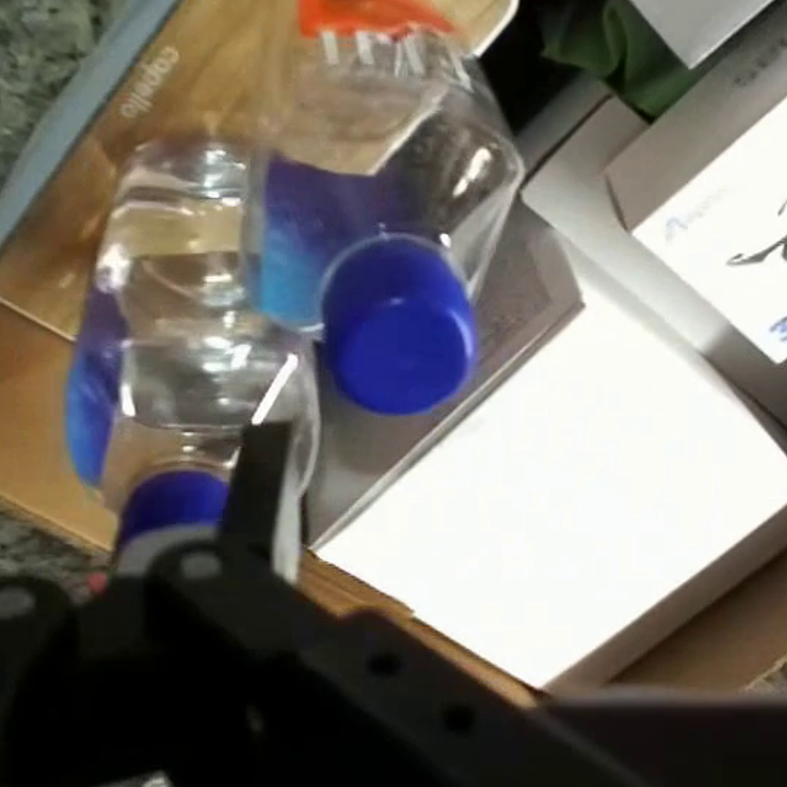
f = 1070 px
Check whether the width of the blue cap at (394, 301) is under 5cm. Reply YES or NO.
YES
